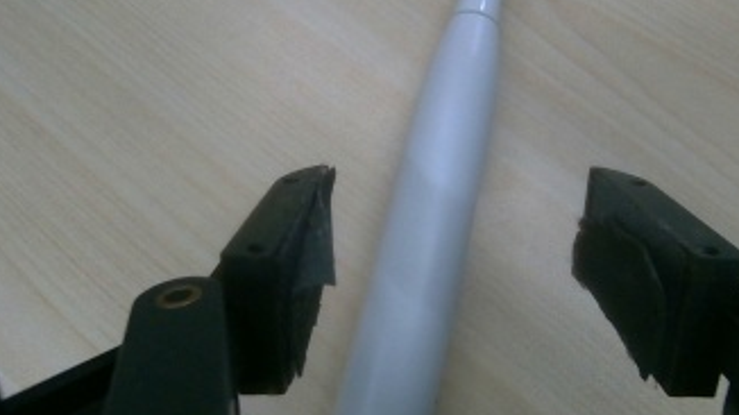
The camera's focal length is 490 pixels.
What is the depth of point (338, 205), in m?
0.16
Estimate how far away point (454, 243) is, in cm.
14.6
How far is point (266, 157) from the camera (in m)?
0.17
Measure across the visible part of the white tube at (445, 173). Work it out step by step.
Real span ≈ 2.4 cm
Opposite edges: (405, 163), (479, 182)
Span in pixels = √((479 − 405)² + (182 − 163)²) = 76 px
